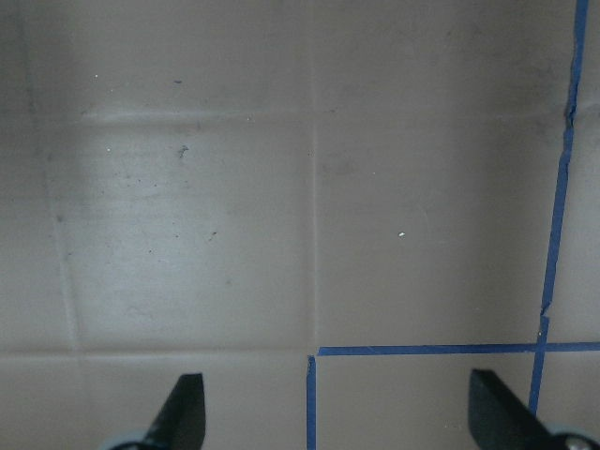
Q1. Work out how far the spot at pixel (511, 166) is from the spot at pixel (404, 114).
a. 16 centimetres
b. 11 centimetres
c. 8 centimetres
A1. b

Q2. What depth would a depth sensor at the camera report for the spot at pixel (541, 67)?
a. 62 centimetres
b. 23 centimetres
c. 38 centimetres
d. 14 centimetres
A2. c

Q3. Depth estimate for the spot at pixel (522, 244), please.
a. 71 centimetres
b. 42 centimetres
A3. b

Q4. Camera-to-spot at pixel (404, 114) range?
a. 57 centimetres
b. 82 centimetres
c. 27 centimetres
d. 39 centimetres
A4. d

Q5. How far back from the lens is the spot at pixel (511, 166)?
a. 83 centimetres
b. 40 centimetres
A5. b

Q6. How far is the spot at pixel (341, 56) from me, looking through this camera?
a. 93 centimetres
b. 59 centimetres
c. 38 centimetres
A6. c

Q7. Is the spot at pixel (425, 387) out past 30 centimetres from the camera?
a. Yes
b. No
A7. a

